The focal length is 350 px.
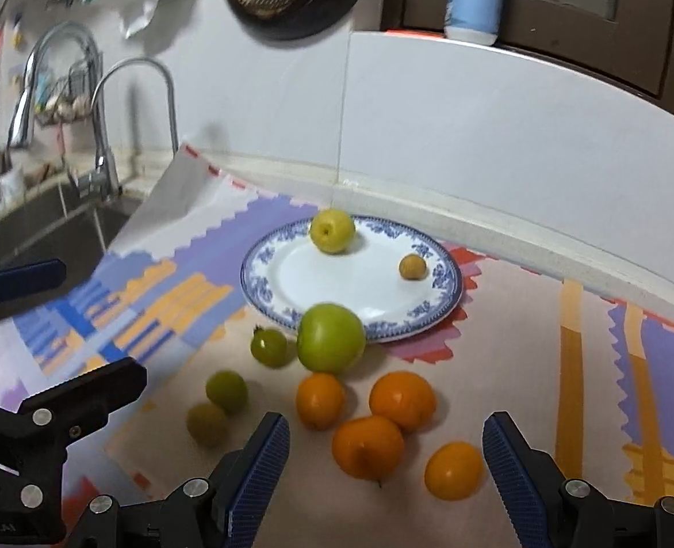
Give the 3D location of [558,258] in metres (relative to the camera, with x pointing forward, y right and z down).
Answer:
(0.347, 0.248, -0.025)

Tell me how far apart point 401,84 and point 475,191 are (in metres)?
0.15

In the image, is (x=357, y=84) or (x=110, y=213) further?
(x=110, y=213)

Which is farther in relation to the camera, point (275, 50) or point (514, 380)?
point (275, 50)

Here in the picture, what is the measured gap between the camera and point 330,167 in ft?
1.53

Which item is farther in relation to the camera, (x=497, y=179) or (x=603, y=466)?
(x=497, y=179)

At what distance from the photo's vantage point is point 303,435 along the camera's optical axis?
211mm

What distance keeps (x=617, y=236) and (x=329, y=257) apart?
33.0cm

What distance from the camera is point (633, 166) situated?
264 mm

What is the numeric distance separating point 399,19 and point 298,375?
0.44 metres

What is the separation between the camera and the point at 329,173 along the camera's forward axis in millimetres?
470

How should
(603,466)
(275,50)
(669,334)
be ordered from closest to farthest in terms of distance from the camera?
(603,466), (669,334), (275,50)

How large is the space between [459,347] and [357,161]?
273mm

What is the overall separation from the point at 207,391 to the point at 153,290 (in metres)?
0.17

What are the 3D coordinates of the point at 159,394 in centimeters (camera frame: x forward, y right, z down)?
(23.3, -13.7, 8.4)

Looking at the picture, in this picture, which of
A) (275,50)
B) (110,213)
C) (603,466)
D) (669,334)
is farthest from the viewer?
(110,213)

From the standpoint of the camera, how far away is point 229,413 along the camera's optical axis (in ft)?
0.73

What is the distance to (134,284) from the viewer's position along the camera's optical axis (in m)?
0.35

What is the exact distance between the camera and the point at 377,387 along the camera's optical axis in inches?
8.32

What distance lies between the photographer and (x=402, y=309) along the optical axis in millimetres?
309

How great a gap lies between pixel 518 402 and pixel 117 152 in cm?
91.0

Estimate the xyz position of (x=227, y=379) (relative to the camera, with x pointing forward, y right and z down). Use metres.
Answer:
(0.220, -0.074, 0.067)

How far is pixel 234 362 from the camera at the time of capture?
0.26 metres
